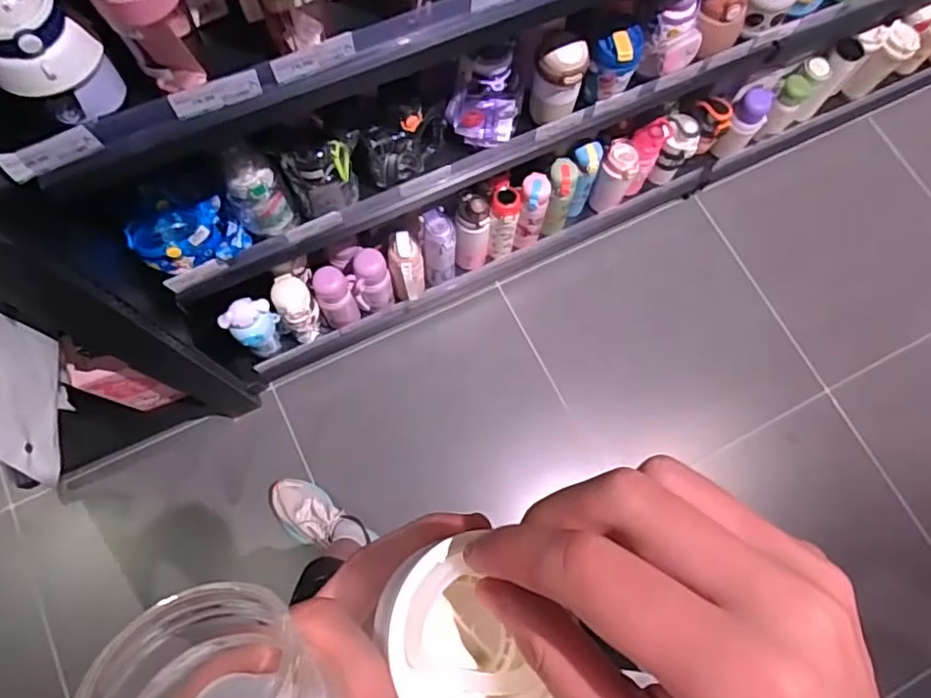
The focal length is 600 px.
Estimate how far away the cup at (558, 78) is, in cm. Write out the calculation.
Opposite edges: (570, 32), (539, 126)
Real span ≈ 16.3 cm
Span in the image = sqrt((570 - 539)^2 + (126 - 32)^2) = 99 px
Distance from the camera = focal length * real span / span in the image = 600 * 16.3 / 99 = 98.8 cm
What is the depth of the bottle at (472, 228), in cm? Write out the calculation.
Opposite edges: (472, 193), (472, 270)
Real span ≈ 16.5 cm
Span in the image = 270 - 193 = 77 px
Distance from the camera = focal length * real span / span in the image = 600 * 16.5 / 77 = 128.6 cm
